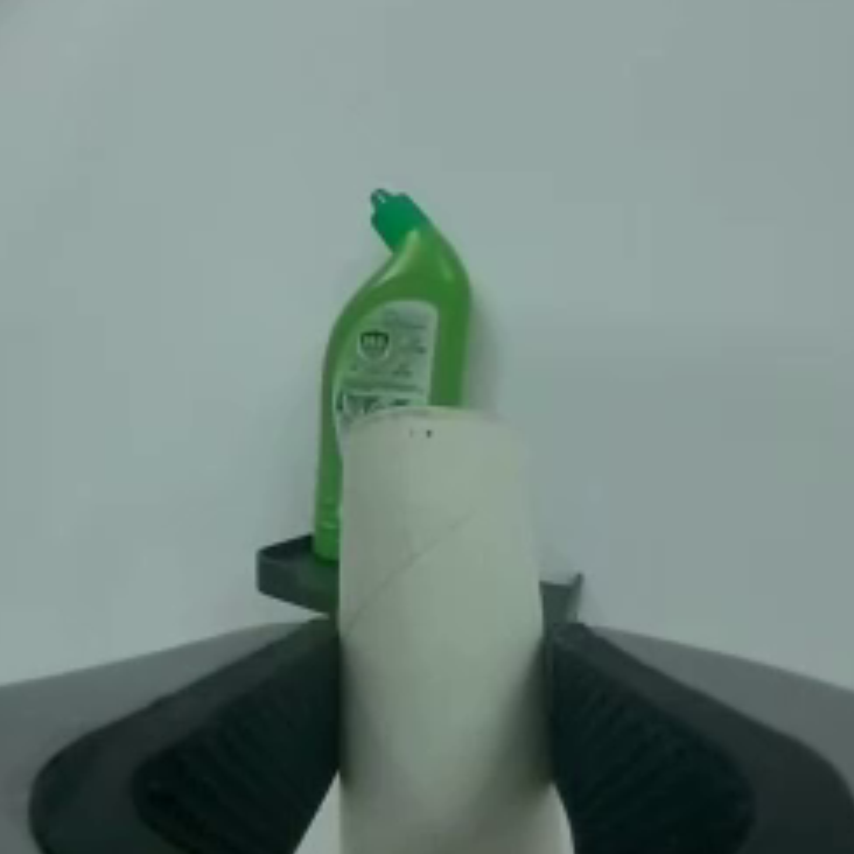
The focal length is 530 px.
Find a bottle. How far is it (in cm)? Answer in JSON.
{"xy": [397, 344], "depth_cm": 31.0}
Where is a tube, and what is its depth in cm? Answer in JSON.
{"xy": [442, 628], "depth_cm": 9.5}
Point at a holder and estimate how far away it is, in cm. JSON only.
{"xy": [299, 572], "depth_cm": 26.7}
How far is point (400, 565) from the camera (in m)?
0.097
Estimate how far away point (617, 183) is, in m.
0.321
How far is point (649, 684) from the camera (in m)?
0.077
